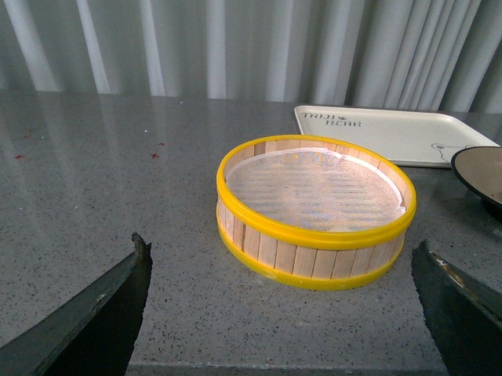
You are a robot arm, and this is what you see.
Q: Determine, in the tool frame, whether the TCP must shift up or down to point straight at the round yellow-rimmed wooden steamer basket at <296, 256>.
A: down
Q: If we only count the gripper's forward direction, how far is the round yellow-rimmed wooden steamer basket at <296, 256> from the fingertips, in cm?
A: about 13.6 centimetres
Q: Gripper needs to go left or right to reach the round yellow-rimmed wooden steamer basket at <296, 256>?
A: right
